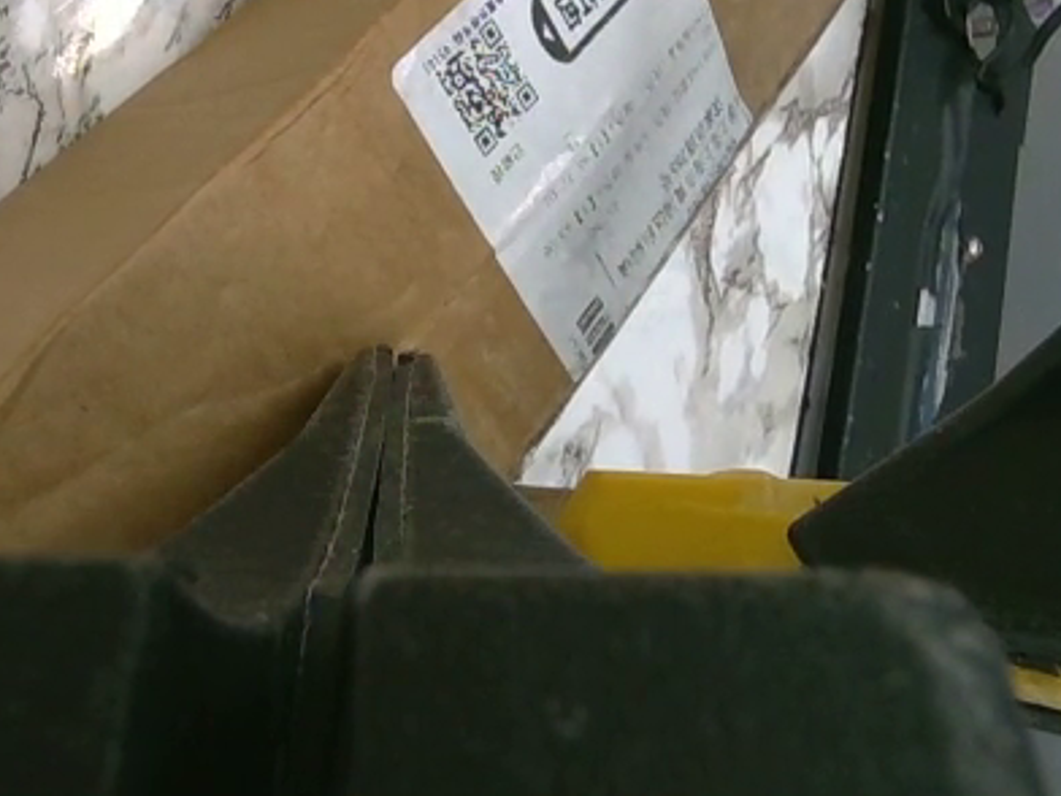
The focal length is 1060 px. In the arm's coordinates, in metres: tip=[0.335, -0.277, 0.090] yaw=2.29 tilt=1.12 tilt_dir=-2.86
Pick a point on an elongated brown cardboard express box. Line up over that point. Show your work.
Elongated brown cardboard express box: pixel (296, 204)
Where the gripper would land: (153, 364)
Error right in the image ≈ -0.016 m (measured parallel to the ground, though from here the point appears right of the landing spot)
Error up in the image ≈ 0.022 m
Image right, in the arm's axes = (cos(yaw), sin(yaw)) = (cos(2.29), sin(2.29)) = (-0.659, 0.752)
Image up, in the arm's axes = (-sin(yaw), cos(yaw)) = (-0.752, -0.659)
Move = error right × image right + error up × image up = -0.016 × (-0.659, 0.752) + 0.022 × (-0.752, -0.659) = (-0.006, -0.027) m
Target = tip + move = (0.335, -0.277) + (-0.006, -0.027) = (0.329, -0.304) m
Length of the move = √((-0.006)² + (-0.027)²) = 0.028 m
Lined up already (within 0.02 m)? 0.028 ≥ 0.02, so no
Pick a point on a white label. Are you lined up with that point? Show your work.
White label: pixel (572, 96)
Where the gripper would land: (153, 364)
Error right in the image ≈ 0.037 m
Error up in the image ≈ 0.044 m
Image right, in the arm's axes = (cos(yaw), sin(yaw)) = (cos(2.29), sin(2.29)) = (-0.659, 0.752)
Image up, in the arm's axes = (-sin(yaw), cos(yaw)) = (-0.752, -0.659)
Move = error right × image right + error up × image up = 0.037 × (-0.659, 0.752) + 0.044 × (-0.752, -0.659) = (-0.057, -0.001) m
Target = tip + move = (0.335, -0.277) + (-0.057, -0.001) = (0.278, -0.278) m
Length of the move = √((-0.057)² + (-0.001)²) = 0.057 m
Lined up (within 0.02 m)? 0.057 ≥ 0.02, so no
